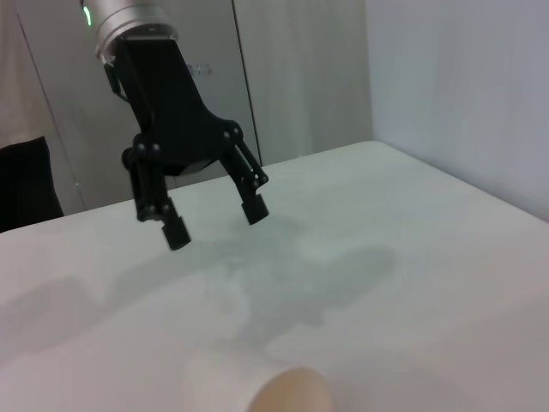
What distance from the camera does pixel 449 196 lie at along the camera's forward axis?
0.65 m

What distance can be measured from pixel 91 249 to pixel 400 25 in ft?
1.70

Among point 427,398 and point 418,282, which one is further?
point 418,282

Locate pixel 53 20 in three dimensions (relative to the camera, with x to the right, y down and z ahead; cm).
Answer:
(-67.4, -55.6, 155.9)

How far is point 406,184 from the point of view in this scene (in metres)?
0.70

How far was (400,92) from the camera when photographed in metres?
0.79

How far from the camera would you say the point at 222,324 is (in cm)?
46.7

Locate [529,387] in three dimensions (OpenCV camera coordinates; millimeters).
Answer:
(174, 126, 366)

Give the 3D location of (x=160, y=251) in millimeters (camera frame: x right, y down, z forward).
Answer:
(-138, 51, 603)

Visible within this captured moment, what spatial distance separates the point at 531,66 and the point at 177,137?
0.41 m

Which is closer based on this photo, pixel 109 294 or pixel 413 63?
pixel 109 294

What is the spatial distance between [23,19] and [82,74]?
0.22m

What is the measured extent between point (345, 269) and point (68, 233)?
1.230 feet

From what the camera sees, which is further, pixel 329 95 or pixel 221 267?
pixel 329 95

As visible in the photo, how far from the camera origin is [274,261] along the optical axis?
556 millimetres

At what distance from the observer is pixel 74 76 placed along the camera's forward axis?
1.64 m

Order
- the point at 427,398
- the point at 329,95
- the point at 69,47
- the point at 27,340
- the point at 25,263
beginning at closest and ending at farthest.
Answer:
the point at 427,398 → the point at 27,340 → the point at 25,263 → the point at 329,95 → the point at 69,47

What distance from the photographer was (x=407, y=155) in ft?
2.57

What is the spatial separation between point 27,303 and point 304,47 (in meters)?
0.94

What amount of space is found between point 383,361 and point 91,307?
0.29 meters

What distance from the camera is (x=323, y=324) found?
45.6cm

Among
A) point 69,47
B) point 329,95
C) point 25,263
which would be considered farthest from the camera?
point 69,47

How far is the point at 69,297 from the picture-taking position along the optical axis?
0.54 m
